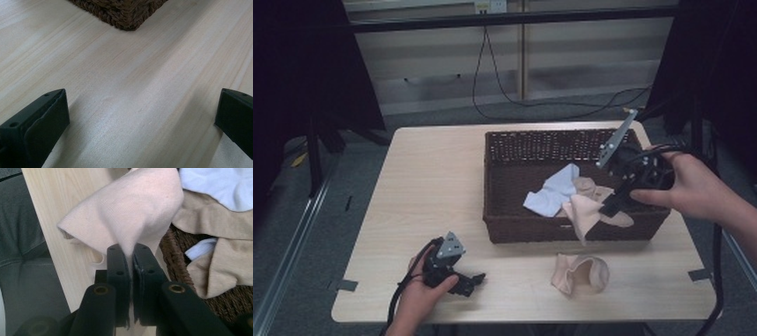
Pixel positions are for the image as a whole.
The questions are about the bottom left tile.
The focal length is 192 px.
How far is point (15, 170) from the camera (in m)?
1.078
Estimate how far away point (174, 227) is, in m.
0.289
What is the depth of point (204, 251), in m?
0.271
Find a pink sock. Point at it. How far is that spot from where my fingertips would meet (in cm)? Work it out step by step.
Where the fingertips would meet: pixel (124, 262), depth ≈ 11.2 cm
Pink sock: pixel (135, 204), depth ≈ 12.9 cm
Ahead = object depth − fingertip depth = 12.9 − 11.2 = 1.7 cm
Right of the fingertips ≈ 0.8 cm
Down from the fingertips ≈ -3.8 cm
Distance = √(ahead² + right² + down²) = √(1.7² + 0.8² + (-3.8)²) = 4.2 cm
